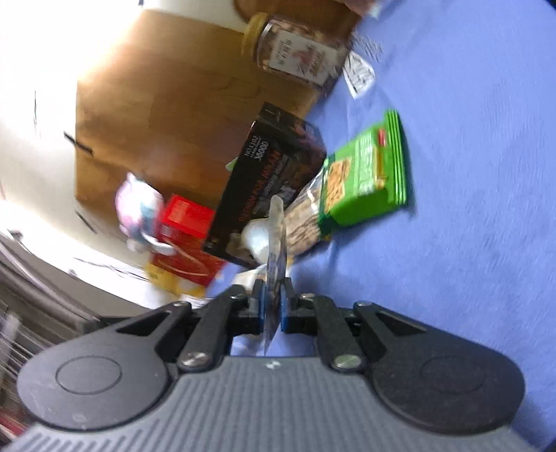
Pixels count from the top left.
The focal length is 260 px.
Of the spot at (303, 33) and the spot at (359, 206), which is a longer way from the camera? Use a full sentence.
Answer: Between the spot at (303, 33) and the spot at (359, 206), the greater distance from the camera belongs to the spot at (303, 33).
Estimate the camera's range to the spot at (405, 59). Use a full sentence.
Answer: The z-distance from the camera to the spot at (405, 59) is 154 mm.
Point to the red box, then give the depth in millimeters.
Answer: (185, 235), 581 mm
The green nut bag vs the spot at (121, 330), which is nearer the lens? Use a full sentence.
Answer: Between the green nut bag and the spot at (121, 330), the one that comes first in depth is the spot at (121, 330).
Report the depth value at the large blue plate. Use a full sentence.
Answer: No large blue plate in view, so I can't say.
